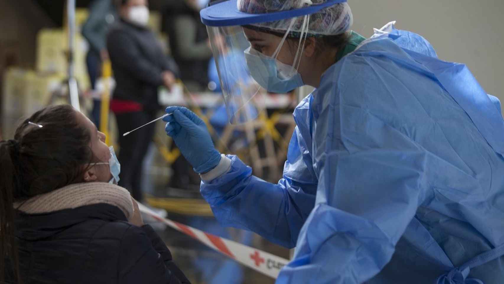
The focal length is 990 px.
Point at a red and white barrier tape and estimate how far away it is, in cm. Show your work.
Pixel: (227, 247)
Edges: (138, 206), (281, 268)
Apparent span = sqrt((281 - 138)^2 + (268 - 206)^2) = 156 px
Real span: about 56.5 cm
Depth = focal length * real span / apparent span = 990 * 56.5 / 156 = 358.6 cm
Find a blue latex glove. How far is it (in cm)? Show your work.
Pixel: (192, 138)
Edges: (170, 106), (211, 168)
Apparent span = sqrt((211 - 170)^2 + (168 - 106)^2) = 74 px
Real span: about 20.0 cm
Depth = focal length * real span / apparent span = 990 * 20.0 / 74 = 267.6 cm
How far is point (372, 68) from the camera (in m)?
2.309
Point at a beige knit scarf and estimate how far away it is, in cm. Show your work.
Pixel: (79, 198)
Edges: (13, 204), (130, 195)
Apparent span = sqrt((130 - 13)^2 + (204 - 195)^2) = 117 px
Real span: about 28.1 cm
Depth = focal length * real span / apparent span = 990 * 28.1 / 117 = 237.8 cm
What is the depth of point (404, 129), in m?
2.240
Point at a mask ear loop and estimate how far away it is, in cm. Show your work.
Pixel: (299, 45)
Edges: (293, 72), (308, 15)
Apparent span = sqrt((308 - 293)^2 + (72 - 15)^2) = 59 px
Real span: about 14.2 cm
Depth = focal length * real span / apparent span = 990 * 14.2 / 59 = 238.3 cm
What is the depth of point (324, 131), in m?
2.260
